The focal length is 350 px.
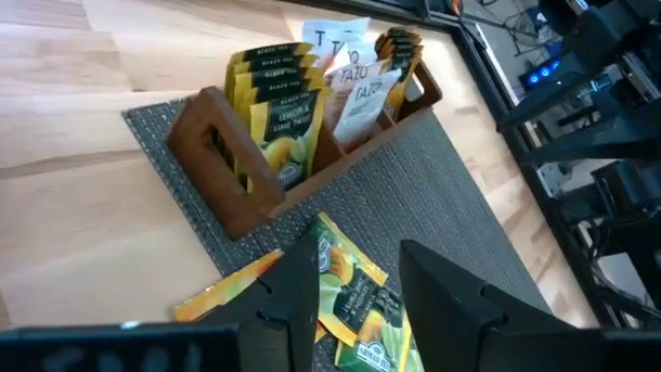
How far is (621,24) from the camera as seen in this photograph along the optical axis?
199 millimetres

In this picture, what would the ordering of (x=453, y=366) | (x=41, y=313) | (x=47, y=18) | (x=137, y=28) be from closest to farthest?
(x=453, y=366) → (x=41, y=313) → (x=47, y=18) → (x=137, y=28)

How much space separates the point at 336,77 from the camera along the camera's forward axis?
0.230 m

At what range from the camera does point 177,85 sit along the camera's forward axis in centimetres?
24.1

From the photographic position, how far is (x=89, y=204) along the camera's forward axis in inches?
7.15

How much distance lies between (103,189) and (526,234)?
52.1 cm

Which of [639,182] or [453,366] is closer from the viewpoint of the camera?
[453,366]

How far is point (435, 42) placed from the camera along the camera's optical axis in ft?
1.840

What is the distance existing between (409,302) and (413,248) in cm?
1.5

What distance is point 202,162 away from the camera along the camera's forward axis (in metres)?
0.204

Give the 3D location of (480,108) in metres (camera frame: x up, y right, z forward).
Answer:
(0.127, 0.249, 0.581)

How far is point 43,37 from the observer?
0.199 metres

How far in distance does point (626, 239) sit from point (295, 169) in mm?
927

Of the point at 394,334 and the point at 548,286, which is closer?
the point at 394,334

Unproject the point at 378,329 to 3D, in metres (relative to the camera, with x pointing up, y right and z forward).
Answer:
(-0.108, 0.036, 0.262)

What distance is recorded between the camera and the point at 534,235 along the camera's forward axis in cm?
52.6

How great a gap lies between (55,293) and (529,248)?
1.750 feet
